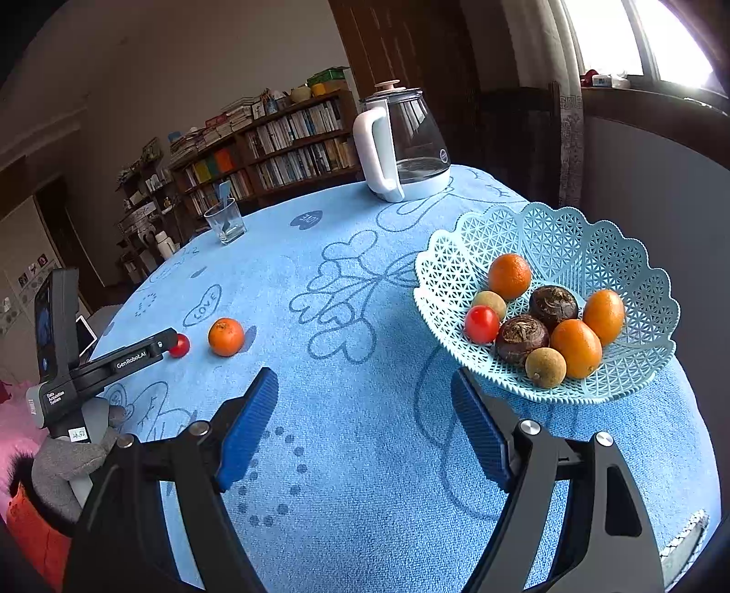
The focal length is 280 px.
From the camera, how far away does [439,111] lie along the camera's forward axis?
4.790ft

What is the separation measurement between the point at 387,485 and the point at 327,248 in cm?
29.5

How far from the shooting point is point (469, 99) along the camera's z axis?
1.35 m

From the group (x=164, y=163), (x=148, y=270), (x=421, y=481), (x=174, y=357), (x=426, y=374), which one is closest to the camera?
(x=421, y=481)

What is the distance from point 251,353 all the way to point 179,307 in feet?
0.68

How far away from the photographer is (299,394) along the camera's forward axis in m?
0.20

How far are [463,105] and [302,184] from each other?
1218 millimetres

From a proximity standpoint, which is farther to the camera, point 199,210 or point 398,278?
point 199,210

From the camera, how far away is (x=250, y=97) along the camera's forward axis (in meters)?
1.46

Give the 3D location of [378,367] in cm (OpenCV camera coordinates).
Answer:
(1.3, 5.2, 20.8)

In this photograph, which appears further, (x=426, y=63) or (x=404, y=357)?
(x=426, y=63)

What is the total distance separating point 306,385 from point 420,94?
0.44 metres

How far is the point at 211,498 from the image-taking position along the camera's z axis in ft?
0.15

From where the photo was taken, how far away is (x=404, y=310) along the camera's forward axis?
0.25m

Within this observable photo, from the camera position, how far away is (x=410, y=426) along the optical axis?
0.16 meters

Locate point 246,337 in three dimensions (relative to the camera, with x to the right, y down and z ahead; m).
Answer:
(-0.121, 0.041, 0.276)

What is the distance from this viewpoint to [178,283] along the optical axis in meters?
0.43

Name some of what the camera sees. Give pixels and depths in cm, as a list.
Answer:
- pale blue lattice basket (570, 228): 21.3 cm
